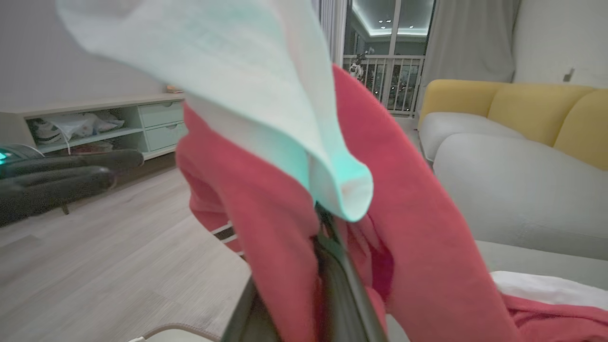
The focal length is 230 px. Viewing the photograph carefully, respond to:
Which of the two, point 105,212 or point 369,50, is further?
point 369,50

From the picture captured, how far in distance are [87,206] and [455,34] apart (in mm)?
3885

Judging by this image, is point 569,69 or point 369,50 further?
point 369,50

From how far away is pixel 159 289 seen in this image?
758 millimetres

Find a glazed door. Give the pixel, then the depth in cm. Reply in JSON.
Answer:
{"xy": [389, 71], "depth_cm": 348.6}

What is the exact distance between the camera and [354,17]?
3544mm

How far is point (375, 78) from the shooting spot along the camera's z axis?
359.1 centimetres

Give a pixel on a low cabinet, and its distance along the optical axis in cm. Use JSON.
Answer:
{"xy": [118, 123], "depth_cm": 141.2}

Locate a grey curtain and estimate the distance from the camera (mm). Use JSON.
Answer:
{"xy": [470, 43], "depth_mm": 2759}

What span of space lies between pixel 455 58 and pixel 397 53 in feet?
2.75

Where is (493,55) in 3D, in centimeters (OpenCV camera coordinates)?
(215.9, -130.8, 262.4)

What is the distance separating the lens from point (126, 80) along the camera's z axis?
1.59 meters

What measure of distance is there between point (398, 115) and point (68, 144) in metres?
3.61

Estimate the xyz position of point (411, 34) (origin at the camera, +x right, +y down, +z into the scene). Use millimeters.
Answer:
(1525, -1930, 3326)

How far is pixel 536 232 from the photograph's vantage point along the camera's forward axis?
53.1 centimetres

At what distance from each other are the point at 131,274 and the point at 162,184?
80.8cm

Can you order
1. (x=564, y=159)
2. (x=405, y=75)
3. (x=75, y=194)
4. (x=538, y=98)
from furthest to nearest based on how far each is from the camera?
(x=405, y=75) → (x=538, y=98) → (x=564, y=159) → (x=75, y=194)

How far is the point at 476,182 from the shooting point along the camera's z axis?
84.5 cm

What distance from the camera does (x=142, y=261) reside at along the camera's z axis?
0.87 m

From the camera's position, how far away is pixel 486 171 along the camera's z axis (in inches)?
33.58
